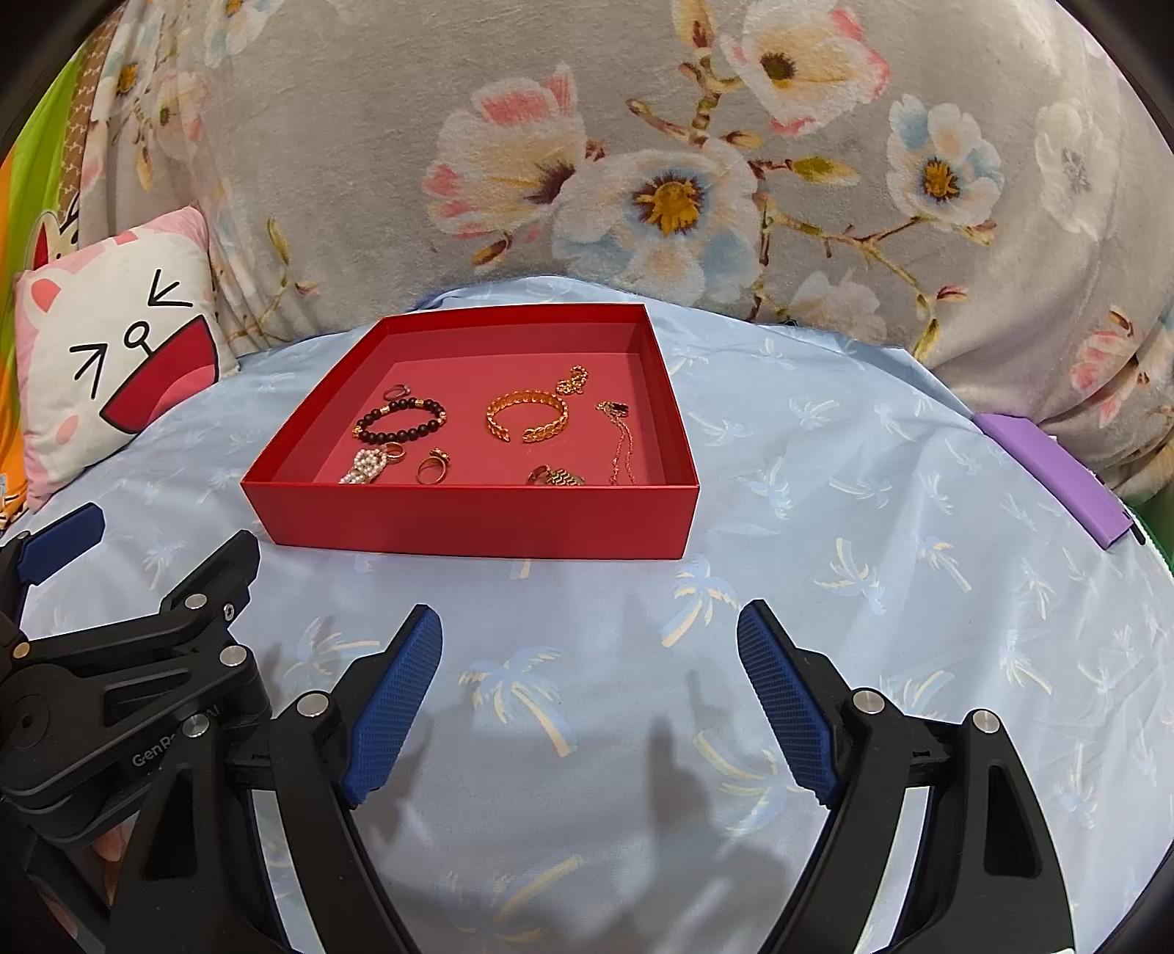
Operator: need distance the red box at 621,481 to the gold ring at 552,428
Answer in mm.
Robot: approximately 64 millimetres
